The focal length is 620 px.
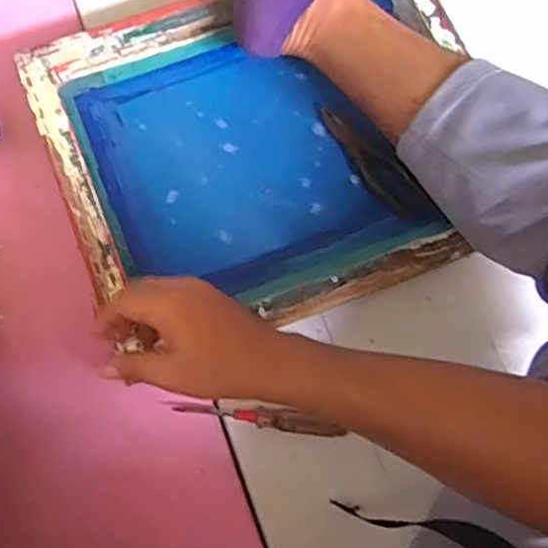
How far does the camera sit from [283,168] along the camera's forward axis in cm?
68.2

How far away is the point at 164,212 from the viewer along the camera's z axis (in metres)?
0.65

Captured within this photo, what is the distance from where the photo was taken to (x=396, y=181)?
0.69 meters

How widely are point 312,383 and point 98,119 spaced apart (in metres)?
0.39

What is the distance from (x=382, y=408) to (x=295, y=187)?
309 millimetres

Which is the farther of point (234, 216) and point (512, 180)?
point (234, 216)

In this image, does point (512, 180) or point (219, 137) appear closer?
point (512, 180)

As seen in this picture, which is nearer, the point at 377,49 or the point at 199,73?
the point at 377,49

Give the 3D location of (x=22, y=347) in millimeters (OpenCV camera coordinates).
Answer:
(-258, 76, 606)

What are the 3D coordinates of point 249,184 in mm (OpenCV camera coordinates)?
(-29, -98, 671)

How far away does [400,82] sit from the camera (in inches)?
24.26

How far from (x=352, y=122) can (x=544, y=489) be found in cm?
39.3

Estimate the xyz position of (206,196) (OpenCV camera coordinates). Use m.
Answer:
(-0.075, -0.085, 0.662)

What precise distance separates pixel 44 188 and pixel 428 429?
428 millimetres

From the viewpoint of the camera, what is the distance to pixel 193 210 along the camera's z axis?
0.66 m

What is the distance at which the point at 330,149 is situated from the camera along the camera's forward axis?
0.69m

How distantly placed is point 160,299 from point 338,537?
0.31m

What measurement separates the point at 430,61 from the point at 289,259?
0.23 metres

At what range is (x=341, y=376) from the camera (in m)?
0.43

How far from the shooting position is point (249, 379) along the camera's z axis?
17.33 inches

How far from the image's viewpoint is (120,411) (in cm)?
62.4
